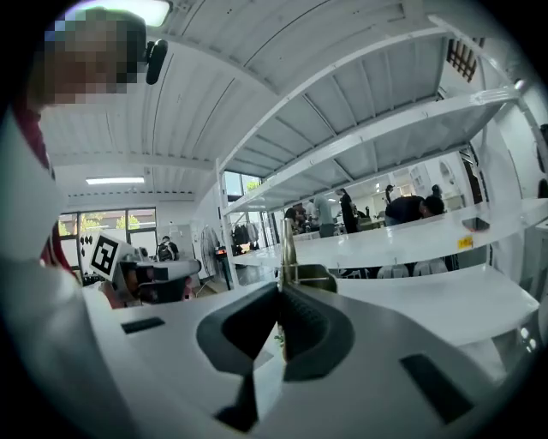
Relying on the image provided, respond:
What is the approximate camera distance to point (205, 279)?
309.2cm

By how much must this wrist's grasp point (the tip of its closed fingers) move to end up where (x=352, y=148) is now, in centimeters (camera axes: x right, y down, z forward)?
(28.4, -31.2, 30.5)

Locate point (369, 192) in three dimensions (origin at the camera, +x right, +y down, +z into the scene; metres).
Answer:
(4.078, -1.131, 5.025)

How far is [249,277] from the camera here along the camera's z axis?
3.06m

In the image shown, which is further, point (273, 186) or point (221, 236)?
point (221, 236)

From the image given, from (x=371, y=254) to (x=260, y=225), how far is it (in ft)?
18.38

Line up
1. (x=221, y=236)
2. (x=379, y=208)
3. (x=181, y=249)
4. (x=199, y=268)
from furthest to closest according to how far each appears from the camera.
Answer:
(x=379, y=208) → (x=221, y=236) → (x=181, y=249) → (x=199, y=268)

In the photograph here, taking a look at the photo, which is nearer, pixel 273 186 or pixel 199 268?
pixel 199 268

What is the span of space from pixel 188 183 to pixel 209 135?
6.360ft

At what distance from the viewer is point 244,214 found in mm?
5189

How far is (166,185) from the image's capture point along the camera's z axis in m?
2.78

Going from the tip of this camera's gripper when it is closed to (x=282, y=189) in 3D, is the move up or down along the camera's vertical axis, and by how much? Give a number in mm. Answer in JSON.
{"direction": "up", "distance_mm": 240}

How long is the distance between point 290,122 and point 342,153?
54.3 centimetres

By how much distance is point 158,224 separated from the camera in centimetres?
279.4

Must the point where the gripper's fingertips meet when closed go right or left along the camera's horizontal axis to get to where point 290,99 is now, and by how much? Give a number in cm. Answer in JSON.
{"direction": "right", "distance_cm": 7.2}

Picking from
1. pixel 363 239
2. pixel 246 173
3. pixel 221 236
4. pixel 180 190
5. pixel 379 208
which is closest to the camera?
pixel 363 239

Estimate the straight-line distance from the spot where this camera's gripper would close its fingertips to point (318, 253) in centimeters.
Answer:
54.3

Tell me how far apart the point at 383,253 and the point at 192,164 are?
3012 millimetres

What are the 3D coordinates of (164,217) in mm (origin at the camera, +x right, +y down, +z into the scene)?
(-3220, -10, 2956)

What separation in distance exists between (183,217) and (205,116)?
3.04m

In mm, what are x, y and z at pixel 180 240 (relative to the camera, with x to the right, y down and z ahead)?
(-2557, 594, 2856)

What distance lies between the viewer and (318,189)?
1.09 metres

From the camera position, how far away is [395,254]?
0.32 m

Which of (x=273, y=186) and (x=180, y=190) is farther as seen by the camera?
(x=180, y=190)

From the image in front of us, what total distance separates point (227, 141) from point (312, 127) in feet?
5.90

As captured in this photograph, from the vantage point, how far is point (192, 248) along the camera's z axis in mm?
3051

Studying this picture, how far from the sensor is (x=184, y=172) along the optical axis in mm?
2559
